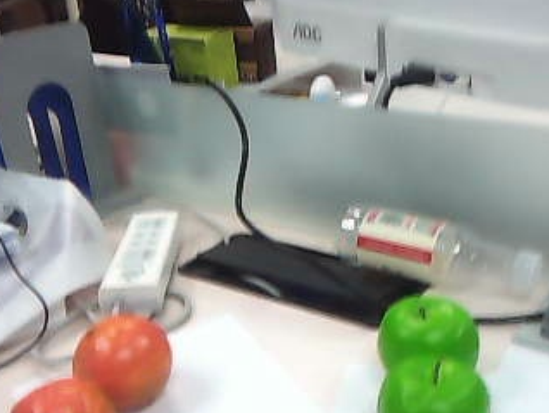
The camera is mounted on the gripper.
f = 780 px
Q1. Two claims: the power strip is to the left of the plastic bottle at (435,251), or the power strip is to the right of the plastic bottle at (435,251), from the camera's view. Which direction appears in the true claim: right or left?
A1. left

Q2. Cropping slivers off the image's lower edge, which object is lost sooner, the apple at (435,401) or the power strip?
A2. the apple

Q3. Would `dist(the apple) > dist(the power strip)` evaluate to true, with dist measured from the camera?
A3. no

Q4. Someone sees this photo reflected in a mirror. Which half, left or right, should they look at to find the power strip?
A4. right

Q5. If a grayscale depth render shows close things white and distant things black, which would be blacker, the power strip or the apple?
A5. the power strip

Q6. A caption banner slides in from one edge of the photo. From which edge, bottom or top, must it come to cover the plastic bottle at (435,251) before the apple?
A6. top

